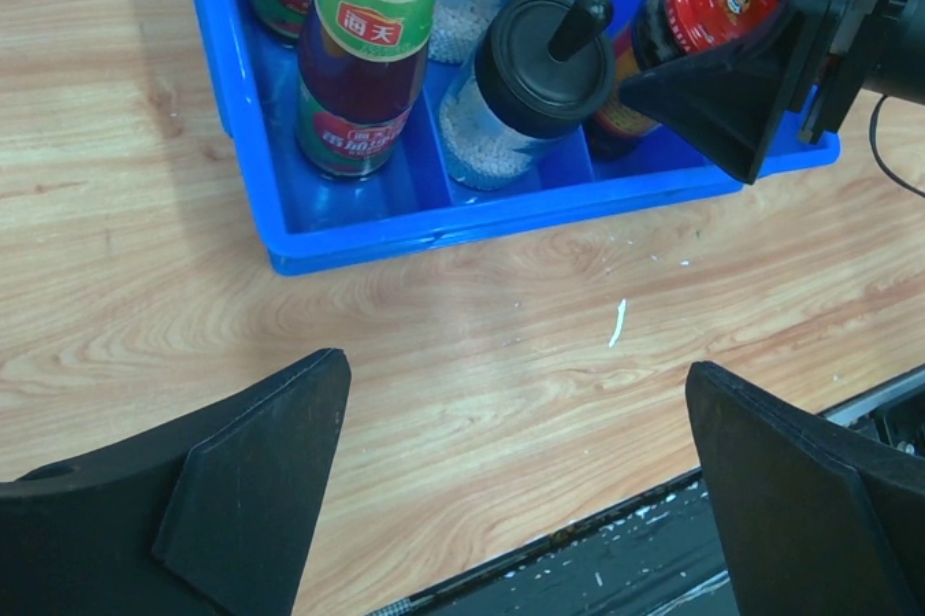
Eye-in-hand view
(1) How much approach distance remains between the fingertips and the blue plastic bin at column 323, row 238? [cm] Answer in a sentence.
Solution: Ignoring sideways offset, the blue plastic bin at column 323, row 238 is ahead of the fingertips along the gripper's axis by 9.1 centimetres.
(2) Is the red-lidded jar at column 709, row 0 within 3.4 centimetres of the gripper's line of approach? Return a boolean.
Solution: false
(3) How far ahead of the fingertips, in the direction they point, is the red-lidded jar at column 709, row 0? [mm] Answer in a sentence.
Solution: The approach-axis offset between the TCP and the red-lidded jar at column 709, row 0 is 192 millimetres.
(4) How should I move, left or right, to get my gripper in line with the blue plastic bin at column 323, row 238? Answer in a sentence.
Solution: The blue plastic bin at column 323, row 238 lies to the gripper's left.
